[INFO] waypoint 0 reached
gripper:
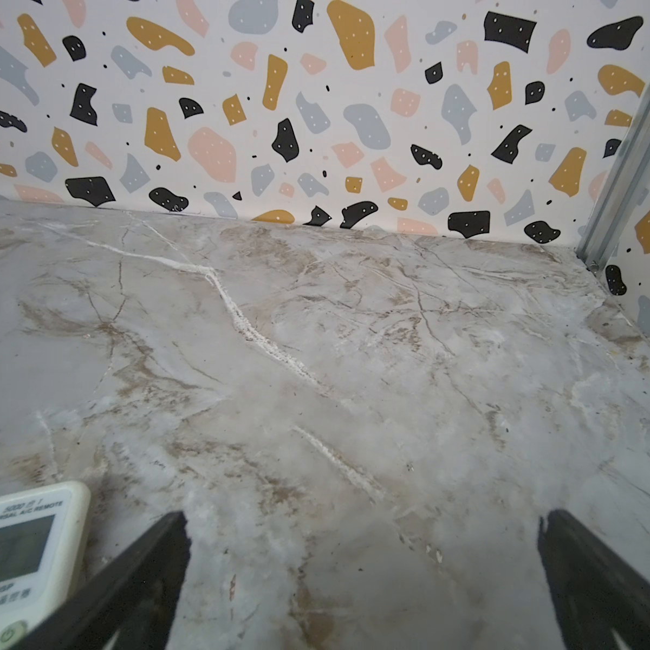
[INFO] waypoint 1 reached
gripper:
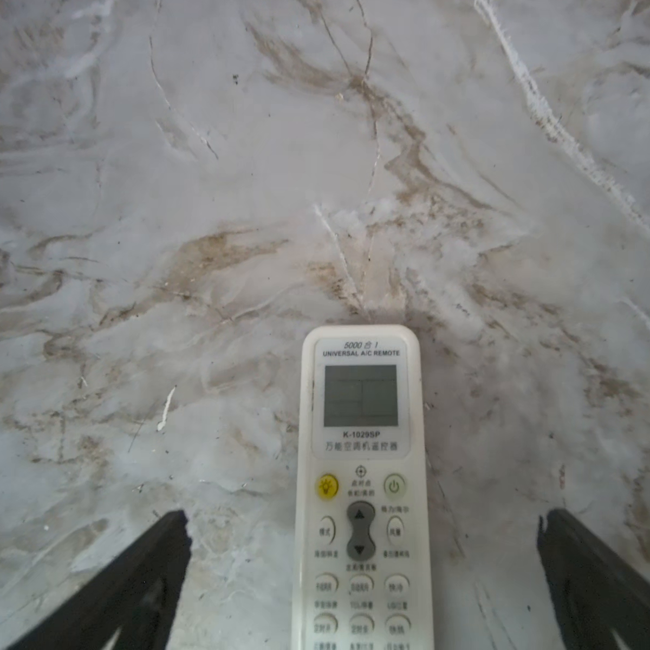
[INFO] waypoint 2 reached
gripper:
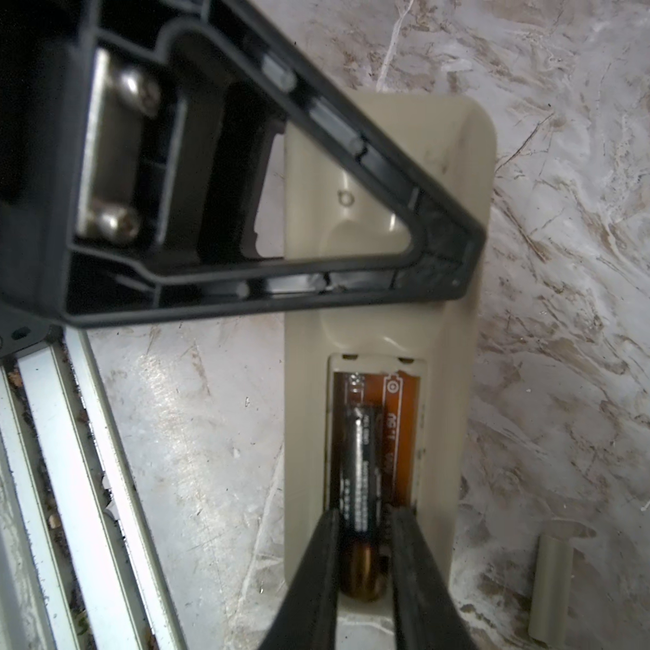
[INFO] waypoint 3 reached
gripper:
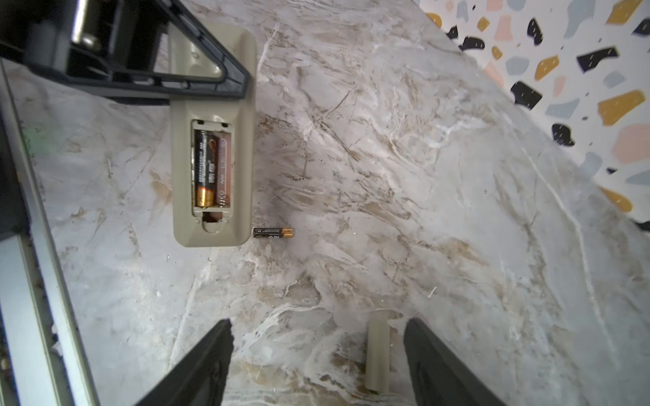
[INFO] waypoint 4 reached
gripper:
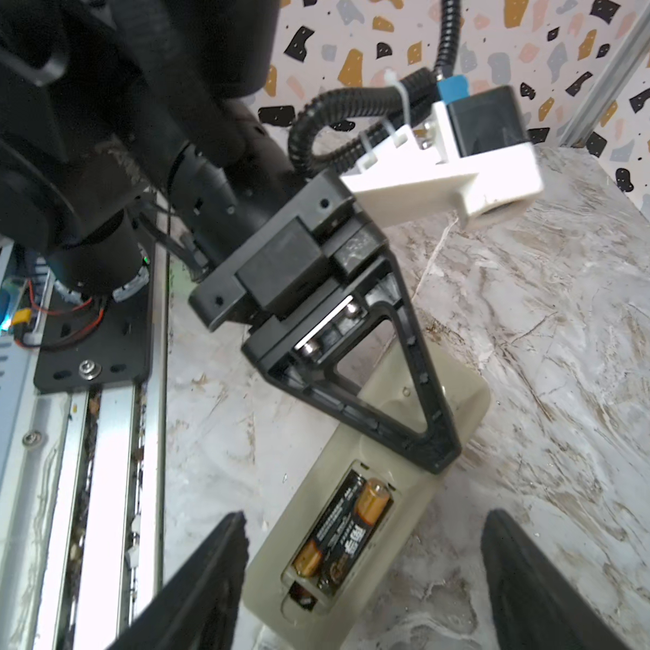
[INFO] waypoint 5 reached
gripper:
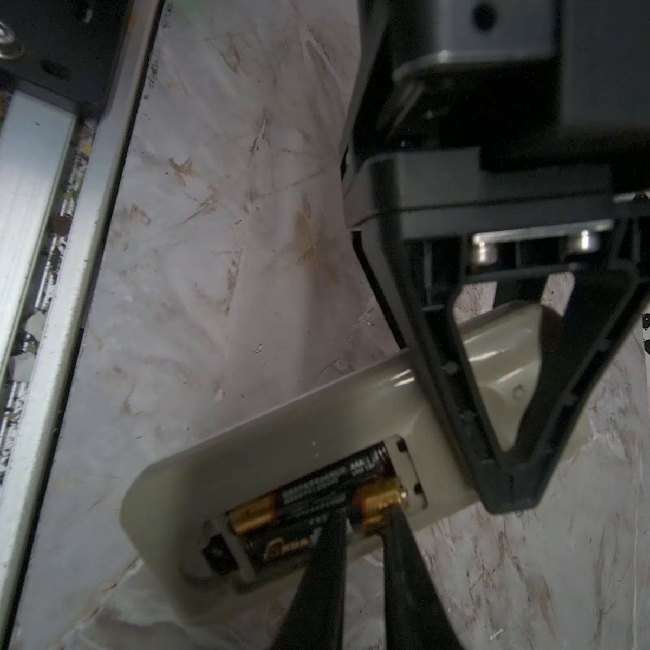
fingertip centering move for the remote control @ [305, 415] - left: 15 millimeters, up: 24 millimeters
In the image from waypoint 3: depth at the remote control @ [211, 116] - 137 millimeters
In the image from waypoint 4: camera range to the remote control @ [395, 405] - 151 millimeters
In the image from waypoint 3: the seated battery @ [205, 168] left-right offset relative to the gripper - left: 70 millimeters
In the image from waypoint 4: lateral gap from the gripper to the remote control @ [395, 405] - right: 14 millimeters
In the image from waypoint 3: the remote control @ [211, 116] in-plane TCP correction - left: 63 millimeters, up: 68 millimeters
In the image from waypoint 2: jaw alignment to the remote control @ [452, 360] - right: 22 millimeters, up: 40 millimeters
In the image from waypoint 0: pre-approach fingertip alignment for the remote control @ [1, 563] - left: 155 millimeters, down: 70 millimeters
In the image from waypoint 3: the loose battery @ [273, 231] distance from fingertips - 166 millimeters
